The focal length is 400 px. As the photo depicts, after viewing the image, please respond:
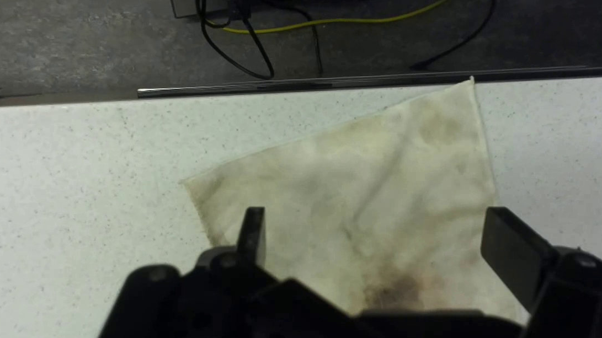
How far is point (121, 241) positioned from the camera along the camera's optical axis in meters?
0.400

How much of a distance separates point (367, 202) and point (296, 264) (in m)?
0.097

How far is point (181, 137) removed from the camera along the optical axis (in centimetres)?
37.8

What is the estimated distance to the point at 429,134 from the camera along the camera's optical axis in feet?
1.279

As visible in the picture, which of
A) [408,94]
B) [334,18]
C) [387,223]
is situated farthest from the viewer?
[334,18]

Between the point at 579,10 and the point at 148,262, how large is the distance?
56.65 inches

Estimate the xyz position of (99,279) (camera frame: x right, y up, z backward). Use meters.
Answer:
(-0.205, -0.113, -0.409)

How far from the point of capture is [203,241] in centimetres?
40.4

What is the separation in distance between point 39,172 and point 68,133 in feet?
0.163

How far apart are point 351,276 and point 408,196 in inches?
3.99

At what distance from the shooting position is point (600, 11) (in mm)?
1258

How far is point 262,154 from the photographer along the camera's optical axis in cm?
38.6

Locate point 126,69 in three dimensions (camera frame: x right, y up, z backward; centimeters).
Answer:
(-53.5, 30.6, -122.9)

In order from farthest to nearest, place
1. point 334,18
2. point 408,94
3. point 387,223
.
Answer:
point 334,18 → point 387,223 → point 408,94

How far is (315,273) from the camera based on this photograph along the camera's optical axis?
418 mm

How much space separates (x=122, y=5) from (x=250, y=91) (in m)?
1.014

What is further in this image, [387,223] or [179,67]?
[179,67]

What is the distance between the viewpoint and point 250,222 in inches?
5.55

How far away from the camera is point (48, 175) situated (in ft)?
1.243

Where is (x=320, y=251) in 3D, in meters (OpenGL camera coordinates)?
(0.020, -0.084, -0.413)

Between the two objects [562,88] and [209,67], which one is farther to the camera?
[209,67]

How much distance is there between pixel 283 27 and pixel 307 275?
37.50 inches

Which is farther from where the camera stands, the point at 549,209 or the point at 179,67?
the point at 179,67
